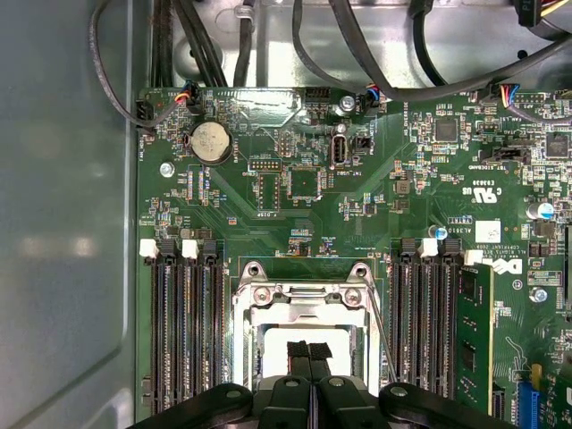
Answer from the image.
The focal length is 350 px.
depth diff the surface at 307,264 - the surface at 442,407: 89 millimeters
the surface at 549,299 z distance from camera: 183 millimeters
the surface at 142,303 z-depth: 184 millimeters
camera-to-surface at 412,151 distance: 185 millimeters
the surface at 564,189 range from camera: 183 millimeters
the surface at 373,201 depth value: 185 millimeters
